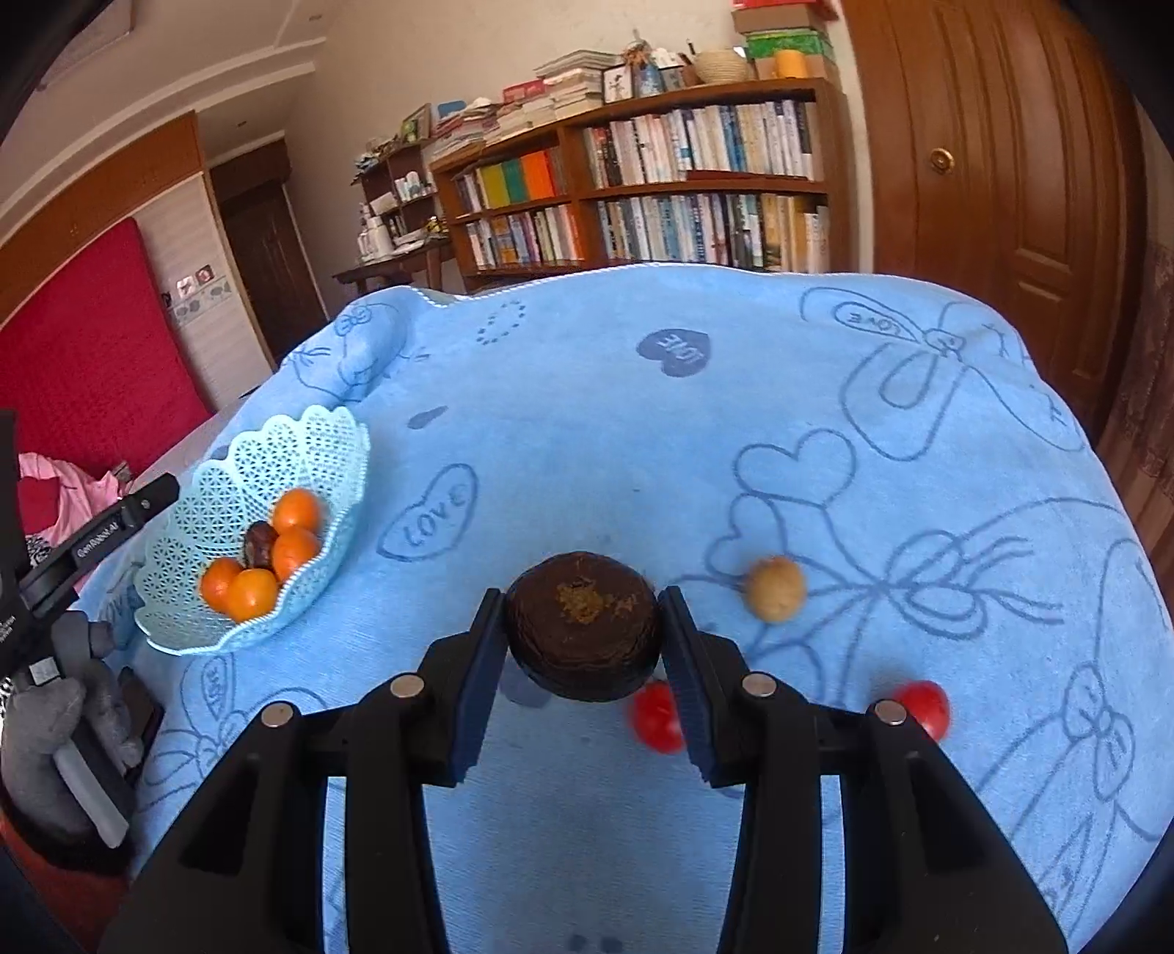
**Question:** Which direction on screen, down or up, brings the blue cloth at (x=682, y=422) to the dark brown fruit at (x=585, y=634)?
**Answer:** down

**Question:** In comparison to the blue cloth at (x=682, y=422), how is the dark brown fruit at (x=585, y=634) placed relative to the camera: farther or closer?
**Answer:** closer

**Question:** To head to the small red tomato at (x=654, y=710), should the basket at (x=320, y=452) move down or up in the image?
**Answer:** down

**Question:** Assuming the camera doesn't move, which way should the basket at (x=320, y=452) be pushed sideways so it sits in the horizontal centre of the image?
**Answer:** right

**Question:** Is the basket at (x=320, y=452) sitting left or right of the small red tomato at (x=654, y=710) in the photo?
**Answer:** left

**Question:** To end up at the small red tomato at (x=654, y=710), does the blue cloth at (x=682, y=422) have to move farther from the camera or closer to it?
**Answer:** closer

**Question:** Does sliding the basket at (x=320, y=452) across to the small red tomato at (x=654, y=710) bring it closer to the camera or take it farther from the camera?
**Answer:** closer

